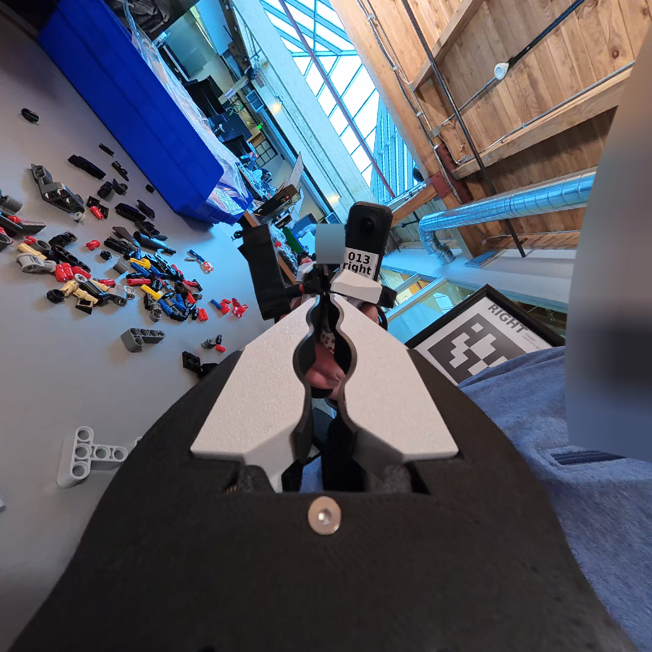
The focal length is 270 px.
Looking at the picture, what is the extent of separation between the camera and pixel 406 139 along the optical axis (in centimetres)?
385.3

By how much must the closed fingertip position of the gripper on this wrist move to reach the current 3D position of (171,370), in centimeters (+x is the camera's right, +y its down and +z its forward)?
(-11.8, 5.0, 5.7)

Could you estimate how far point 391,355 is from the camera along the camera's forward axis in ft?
0.303

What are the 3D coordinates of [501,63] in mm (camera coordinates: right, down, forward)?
(1591, -2375, 2476)

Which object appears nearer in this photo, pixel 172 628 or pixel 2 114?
pixel 172 628

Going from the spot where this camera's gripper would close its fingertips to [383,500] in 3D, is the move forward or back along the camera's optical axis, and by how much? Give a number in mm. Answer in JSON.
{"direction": "back", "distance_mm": 100}

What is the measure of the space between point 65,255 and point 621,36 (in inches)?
134.14

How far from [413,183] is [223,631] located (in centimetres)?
567.3

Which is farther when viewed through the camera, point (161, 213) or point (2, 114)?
point (161, 213)

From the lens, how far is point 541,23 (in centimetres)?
224.2

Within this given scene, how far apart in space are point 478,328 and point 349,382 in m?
0.670

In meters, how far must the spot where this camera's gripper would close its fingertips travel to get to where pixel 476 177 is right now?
4.765

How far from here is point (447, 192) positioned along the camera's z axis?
395.6 cm

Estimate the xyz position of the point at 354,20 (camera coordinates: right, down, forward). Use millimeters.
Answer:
(351, -3832, 3428)

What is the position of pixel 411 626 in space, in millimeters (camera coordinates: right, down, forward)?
(12, 42, 38)

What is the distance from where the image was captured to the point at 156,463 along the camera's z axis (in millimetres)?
61

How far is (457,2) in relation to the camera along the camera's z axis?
2.723 meters

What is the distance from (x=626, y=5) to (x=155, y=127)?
10.441 feet

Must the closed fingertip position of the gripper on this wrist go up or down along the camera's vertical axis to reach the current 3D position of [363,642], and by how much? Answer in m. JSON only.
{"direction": "down", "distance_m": 0.058}

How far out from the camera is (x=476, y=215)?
3.062m

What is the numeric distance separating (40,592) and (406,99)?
4.910 metres

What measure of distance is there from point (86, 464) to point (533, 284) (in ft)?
11.884

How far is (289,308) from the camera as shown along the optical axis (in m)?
0.159

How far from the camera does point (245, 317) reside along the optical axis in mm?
417

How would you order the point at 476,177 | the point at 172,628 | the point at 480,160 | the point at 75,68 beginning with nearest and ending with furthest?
the point at 172,628, the point at 75,68, the point at 480,160, the point at 476,177

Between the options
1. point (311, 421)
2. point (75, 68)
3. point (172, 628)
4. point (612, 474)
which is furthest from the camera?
point (75, 68)

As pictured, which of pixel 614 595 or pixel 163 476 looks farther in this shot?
pixel 614 595
